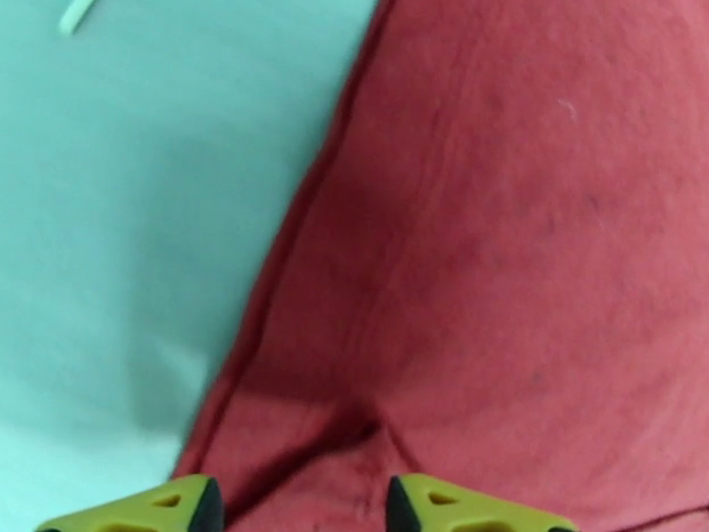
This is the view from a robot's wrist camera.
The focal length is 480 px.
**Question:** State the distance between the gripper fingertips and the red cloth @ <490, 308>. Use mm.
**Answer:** 67 millimeters away.

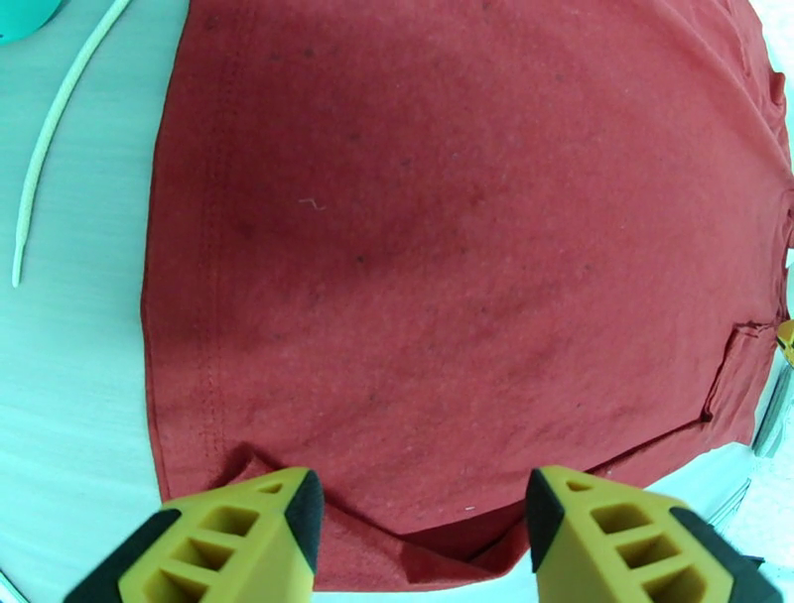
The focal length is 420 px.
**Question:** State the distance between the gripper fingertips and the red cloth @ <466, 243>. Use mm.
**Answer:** 99 millimeters away.

